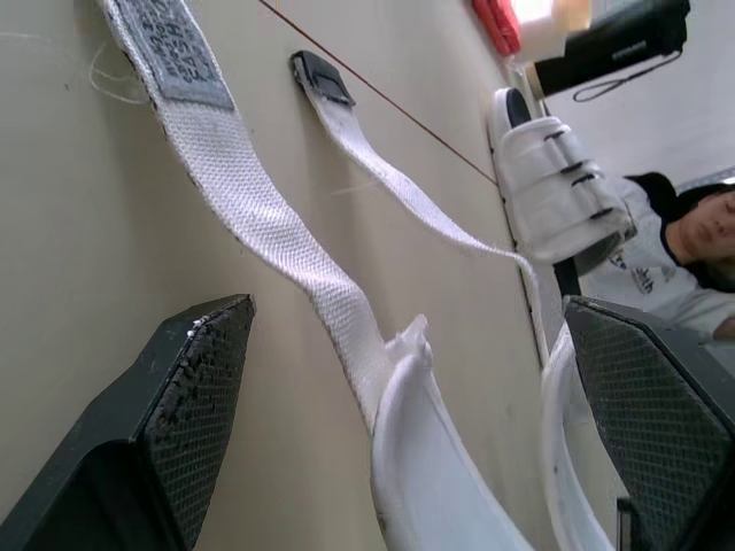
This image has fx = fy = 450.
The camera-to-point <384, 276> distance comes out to 0.163m.
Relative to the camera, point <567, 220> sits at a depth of 0.340m.
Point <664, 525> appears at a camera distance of 0.066m.
